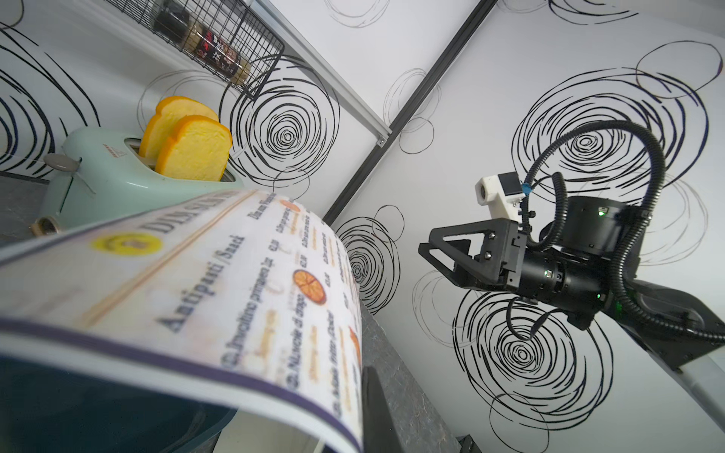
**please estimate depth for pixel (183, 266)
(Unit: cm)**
Roughly 6.7 cm.

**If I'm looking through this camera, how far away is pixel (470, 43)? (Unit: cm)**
Roughly 74.5 cm.

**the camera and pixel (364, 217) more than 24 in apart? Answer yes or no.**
Yes.

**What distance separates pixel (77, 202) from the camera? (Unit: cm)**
Roughly 29.2 cm.

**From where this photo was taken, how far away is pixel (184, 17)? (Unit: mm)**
Roughly 286 mm.

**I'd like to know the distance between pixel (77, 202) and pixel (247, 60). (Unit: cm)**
Roughly 26.0 cm.

